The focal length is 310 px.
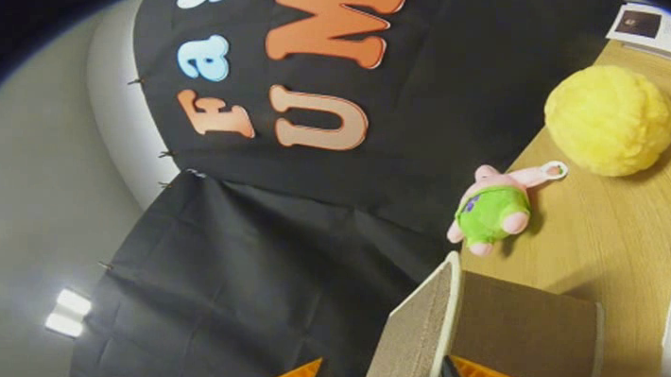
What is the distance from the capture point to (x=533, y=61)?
462 mm

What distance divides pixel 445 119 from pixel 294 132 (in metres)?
0.42

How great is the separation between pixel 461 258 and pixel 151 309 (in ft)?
3.12

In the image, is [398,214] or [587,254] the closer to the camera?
[587,254]

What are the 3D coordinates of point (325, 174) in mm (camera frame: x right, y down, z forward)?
(-32, -52, 976)

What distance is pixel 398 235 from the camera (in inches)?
40.67

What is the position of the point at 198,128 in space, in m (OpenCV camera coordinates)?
(-0.478, -0.263, 1.001)

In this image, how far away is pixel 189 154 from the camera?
114.2 centimetres

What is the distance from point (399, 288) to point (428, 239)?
223 millimetres

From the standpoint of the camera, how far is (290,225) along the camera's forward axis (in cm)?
108.9

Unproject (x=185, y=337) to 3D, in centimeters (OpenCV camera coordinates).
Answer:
(-48.7, 48.3, 77.0)

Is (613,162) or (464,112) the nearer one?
(613,162)

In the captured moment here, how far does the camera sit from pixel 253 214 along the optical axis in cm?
110.3

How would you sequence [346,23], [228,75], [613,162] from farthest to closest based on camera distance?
[228,75], [346,23], [613,162]

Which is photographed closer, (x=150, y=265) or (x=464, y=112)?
(x=464, y=112)

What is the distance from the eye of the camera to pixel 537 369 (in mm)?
153

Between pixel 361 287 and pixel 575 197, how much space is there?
77.9 centimetres

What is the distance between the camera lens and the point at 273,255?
3.295 ft

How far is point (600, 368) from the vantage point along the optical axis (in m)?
0.14

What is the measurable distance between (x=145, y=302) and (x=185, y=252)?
0.814ft

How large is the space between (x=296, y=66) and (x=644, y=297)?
2.601ft

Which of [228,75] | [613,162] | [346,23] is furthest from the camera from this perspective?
[228,75]

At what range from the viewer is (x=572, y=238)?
289 millimetres
